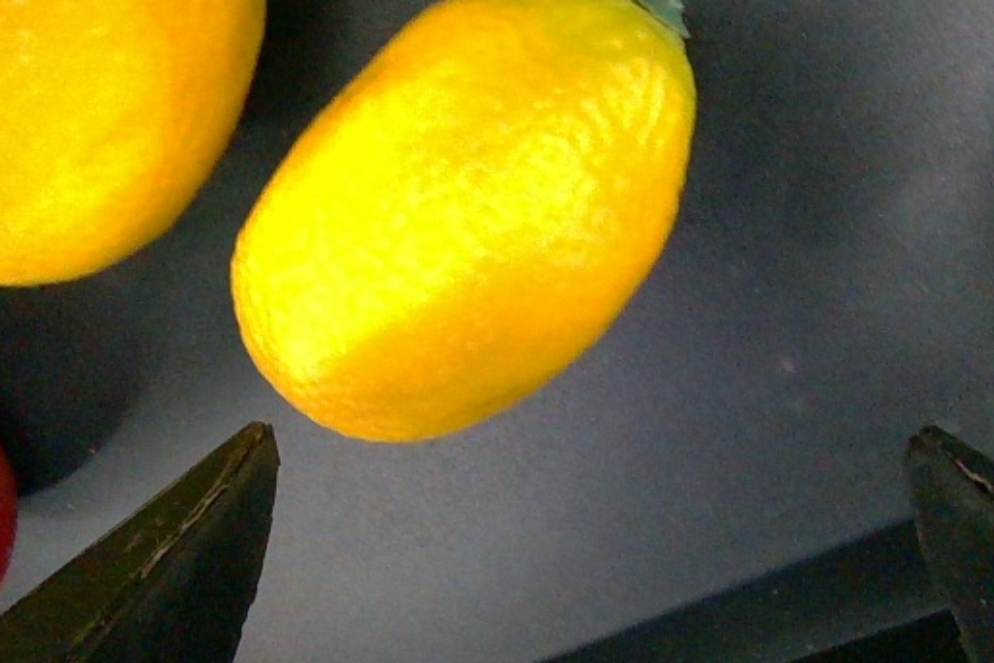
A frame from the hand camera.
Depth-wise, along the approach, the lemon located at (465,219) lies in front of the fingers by 0.7 centimetres.
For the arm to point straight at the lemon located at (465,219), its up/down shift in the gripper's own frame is 3.1 centimetres up.
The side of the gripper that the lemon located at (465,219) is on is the left.
